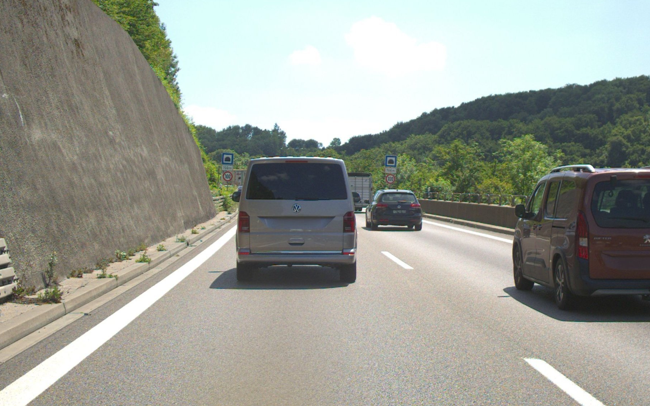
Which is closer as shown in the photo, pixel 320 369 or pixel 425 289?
pixel 320 369

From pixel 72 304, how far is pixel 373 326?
139 inches

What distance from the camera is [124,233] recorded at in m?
23.2

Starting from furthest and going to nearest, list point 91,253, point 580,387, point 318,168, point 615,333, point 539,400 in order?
point 91,253
point 318,168
point 615,333
point 580,387
point 539,400

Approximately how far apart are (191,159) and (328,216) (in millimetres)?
25194

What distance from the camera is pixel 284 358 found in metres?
10.9

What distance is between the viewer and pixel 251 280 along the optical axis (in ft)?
61.0

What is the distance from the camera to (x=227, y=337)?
1231 centimetres

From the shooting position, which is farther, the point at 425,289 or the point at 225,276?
the point at 225,276

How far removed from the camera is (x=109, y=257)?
68.2 feet

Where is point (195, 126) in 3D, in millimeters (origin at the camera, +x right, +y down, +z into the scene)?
(-5185, -3045, 49316)

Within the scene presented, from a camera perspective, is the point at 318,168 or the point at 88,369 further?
the point at 318,168

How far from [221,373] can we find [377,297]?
727cm

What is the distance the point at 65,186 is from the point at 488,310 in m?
6.98

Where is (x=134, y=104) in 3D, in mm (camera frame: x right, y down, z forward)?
(-4680, -2402, 30277)

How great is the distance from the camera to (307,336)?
1259cm

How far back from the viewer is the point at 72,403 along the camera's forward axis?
28.2 ft

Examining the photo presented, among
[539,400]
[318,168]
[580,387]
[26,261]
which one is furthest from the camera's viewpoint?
[318,168]

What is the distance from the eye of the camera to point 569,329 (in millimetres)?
13579

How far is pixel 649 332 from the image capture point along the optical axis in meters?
13.5

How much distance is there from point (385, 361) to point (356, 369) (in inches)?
17.6

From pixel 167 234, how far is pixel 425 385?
20351mm

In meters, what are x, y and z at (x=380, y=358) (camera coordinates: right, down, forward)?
(0.49, 1.38, 11.06)
